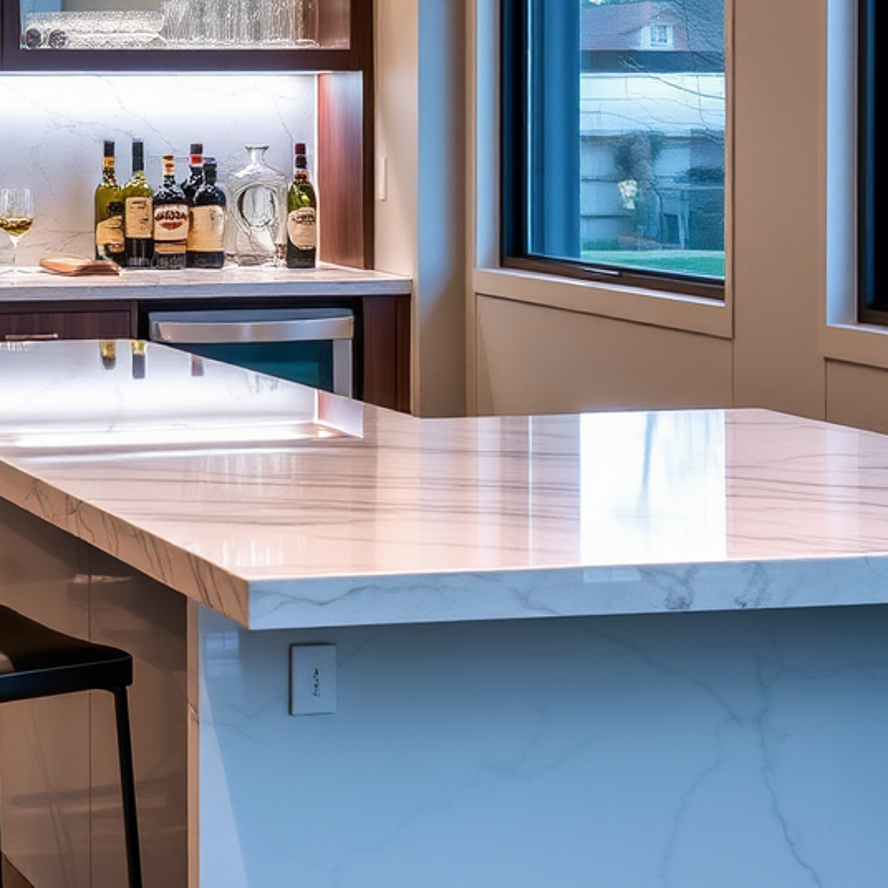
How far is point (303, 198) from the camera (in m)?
6.254
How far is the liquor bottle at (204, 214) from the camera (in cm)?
619.1
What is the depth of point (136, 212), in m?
6.211
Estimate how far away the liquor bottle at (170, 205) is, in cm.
618.8
